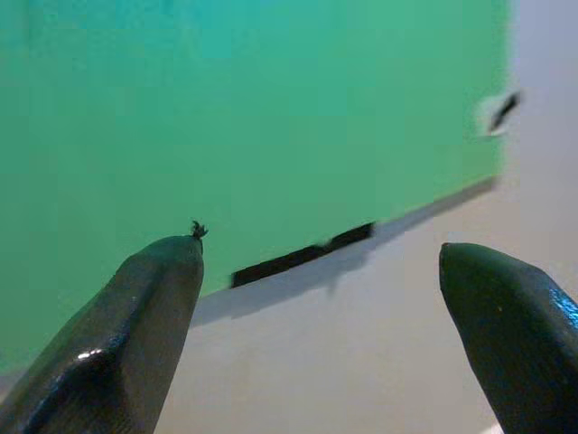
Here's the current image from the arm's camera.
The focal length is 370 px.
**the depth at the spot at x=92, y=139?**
25.2cm

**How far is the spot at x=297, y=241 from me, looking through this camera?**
34.1cm

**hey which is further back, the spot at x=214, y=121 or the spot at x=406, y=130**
the spot at x=406, y=130

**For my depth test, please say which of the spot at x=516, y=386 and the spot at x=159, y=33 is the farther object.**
the spot at x=159, y=33

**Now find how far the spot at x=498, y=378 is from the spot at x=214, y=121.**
24.9cm

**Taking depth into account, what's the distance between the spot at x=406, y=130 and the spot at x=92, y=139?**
26.2cm

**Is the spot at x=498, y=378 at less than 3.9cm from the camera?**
nope

